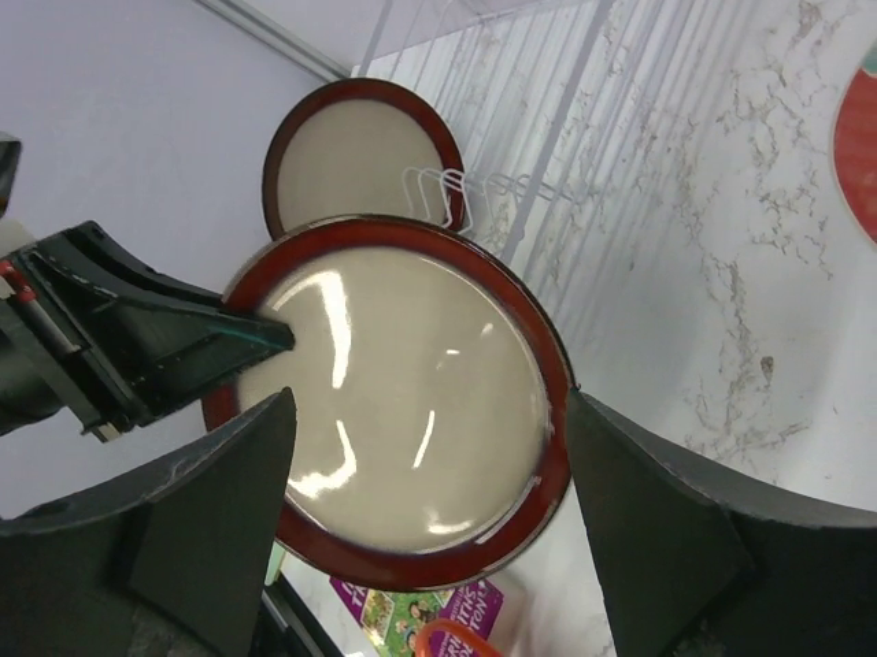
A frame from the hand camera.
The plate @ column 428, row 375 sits 123 mm from the gripper's fingertips.
